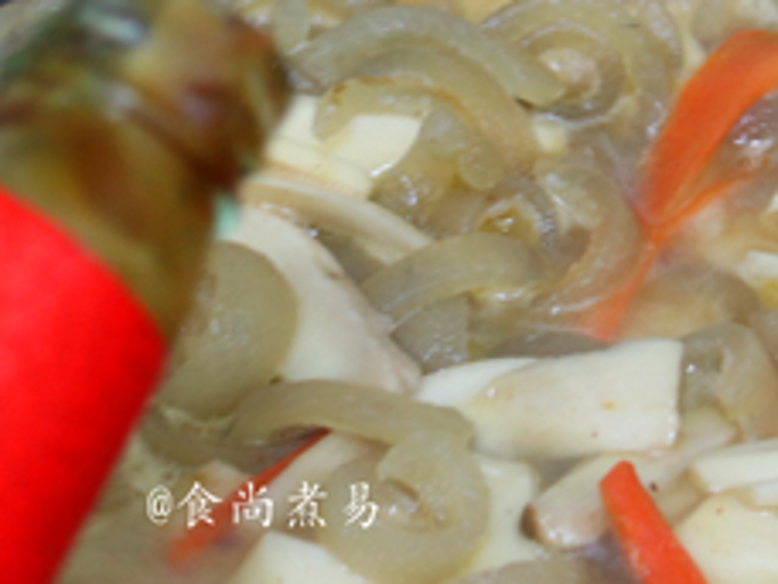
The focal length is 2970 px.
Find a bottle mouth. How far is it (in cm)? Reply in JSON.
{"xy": [172, 63], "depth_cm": 32.1}
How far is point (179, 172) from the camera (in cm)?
32.4
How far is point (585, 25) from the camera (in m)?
0.591
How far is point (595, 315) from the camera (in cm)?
55.4
